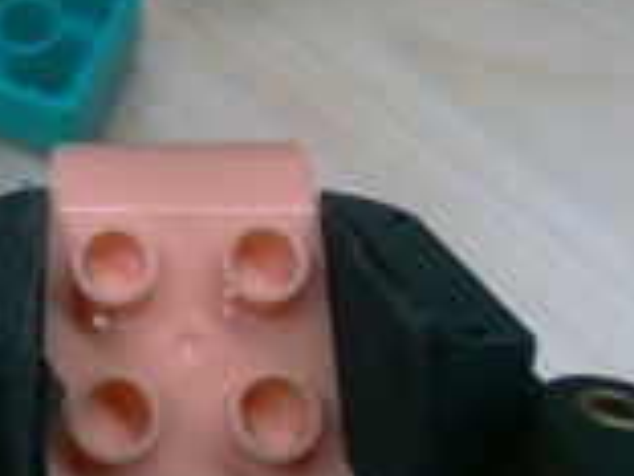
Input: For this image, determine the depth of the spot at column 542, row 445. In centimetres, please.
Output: 7.0 centimetres
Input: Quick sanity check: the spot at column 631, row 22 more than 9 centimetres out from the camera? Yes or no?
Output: yes
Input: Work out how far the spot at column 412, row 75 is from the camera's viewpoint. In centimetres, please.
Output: 18.2 centimetres
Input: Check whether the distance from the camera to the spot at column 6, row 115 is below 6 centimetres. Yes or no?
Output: no
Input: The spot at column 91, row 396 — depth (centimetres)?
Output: 8.1 centimetres
